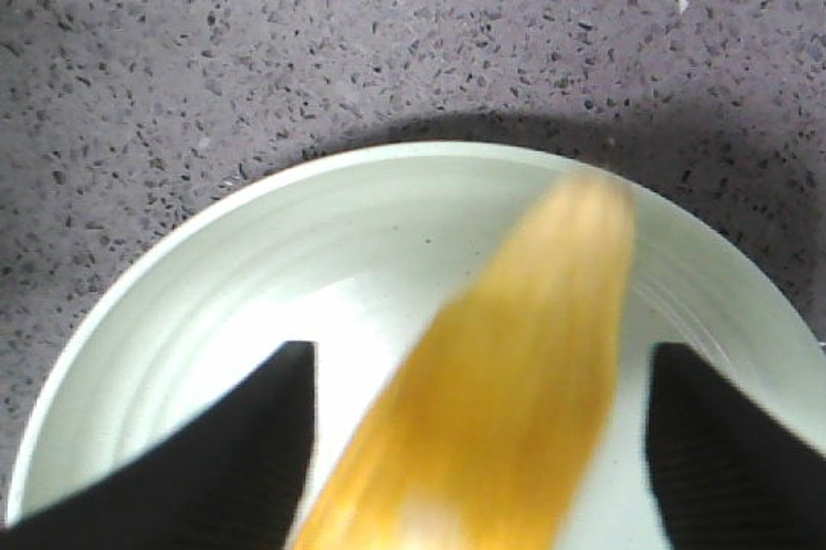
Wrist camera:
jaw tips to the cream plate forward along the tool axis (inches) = 2
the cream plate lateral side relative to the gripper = left
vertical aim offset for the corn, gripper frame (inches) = down: 1
